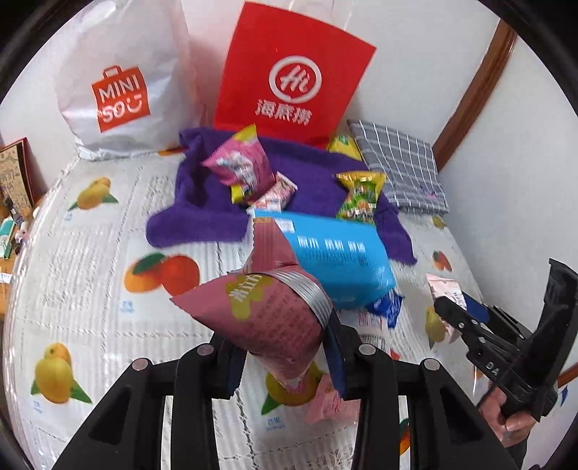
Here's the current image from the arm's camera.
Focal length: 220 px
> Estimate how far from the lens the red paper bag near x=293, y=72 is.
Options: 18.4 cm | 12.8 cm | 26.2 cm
26.2 cm
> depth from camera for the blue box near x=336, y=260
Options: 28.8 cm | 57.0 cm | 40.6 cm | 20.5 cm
20.5 cm
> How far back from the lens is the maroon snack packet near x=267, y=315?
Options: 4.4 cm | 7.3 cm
7.3 cm
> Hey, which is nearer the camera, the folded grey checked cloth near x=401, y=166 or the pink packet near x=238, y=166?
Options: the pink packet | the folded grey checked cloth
the pink packet
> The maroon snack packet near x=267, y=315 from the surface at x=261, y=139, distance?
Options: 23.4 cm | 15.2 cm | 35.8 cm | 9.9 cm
35.8 cm
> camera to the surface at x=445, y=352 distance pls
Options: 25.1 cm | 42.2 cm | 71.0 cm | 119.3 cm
25.1 cm
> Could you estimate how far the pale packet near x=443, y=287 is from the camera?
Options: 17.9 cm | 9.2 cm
17.9 cm
